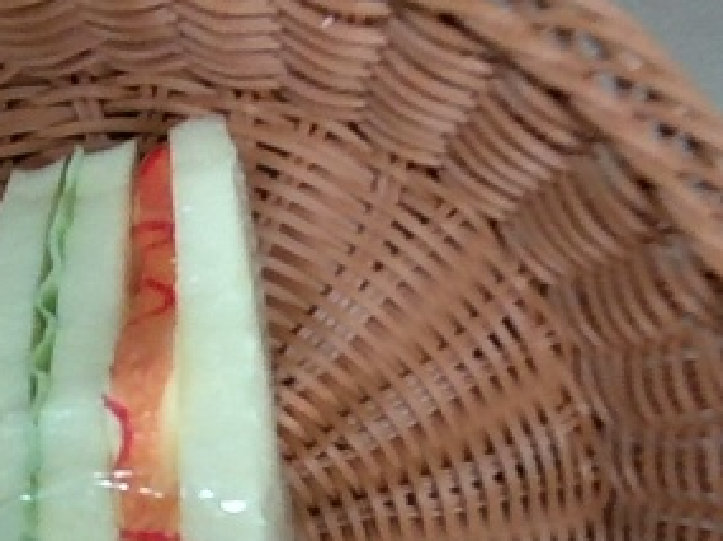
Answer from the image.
pixel of the round woven wicker basket - x=531, y=321
